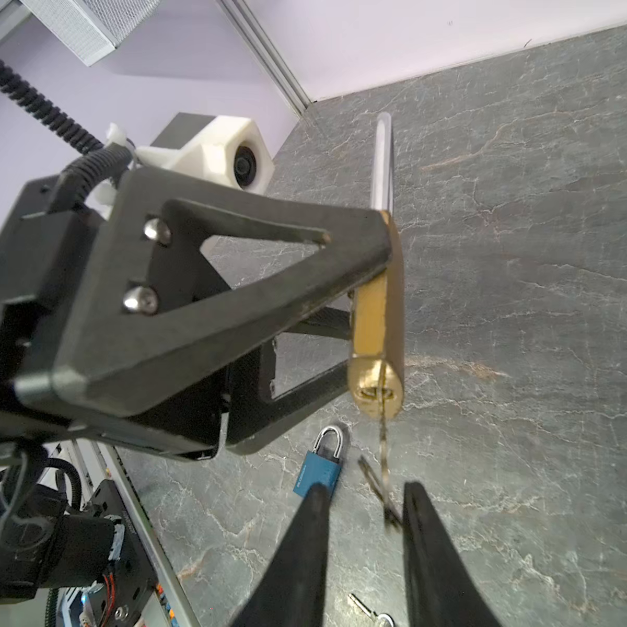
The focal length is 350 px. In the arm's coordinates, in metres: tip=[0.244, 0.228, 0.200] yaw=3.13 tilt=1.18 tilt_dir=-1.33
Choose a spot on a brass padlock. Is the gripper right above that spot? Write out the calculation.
Brass padlock: pixel (375, 320)
Spot straight below the gripper: (516, 548)
Gap right in the picture ~ 0.020 m (as if seen from straight overhead; perspective puts the point's pixel left of the landing spot)
Gap up in the picture ~ 0.034 m
Picture right, in the arm's axes = (cos(yaw), sin(yaw)) = (cos(3.13), sin(3.13)) = (-1.000, 0.012)
Picture up, in the arm's axes = (-sin(yaw), cos(yaw)) = (-0.012, -1.000)
Move = gap right * picture right + gap up * picture up = 0.020 * (-1.000, 0.012) + 0.034 * (-0.012, -1.000) = (-0.020, -0.034) m
New position = tip + move = (0.244, 0.228) + (-0.020, -0.034) = (0.224, 0.194) m
Length of the move = sqrt((-0.020)**2 + (-0.034)**2) = 0.039 m
Lined up (within 0.02 m)? 0.039 >= 0.02, so no
